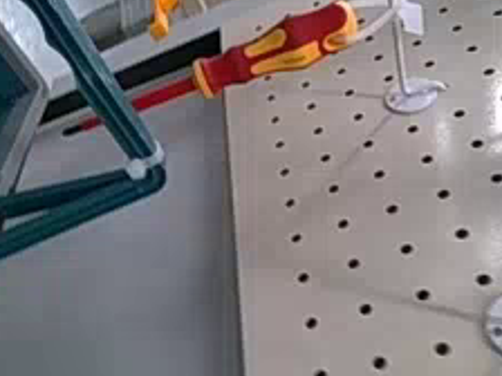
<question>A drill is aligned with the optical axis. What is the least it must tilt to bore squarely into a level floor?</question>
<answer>approximately 47 deg</answer>
